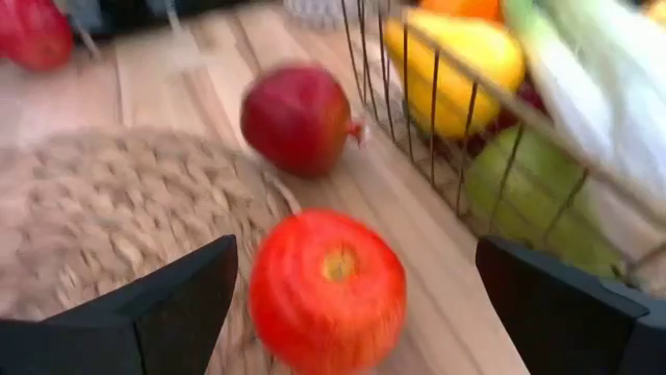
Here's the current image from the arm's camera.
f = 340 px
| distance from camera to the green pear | 0.180 m |
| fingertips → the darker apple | 0.131 m |
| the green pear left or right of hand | Right |
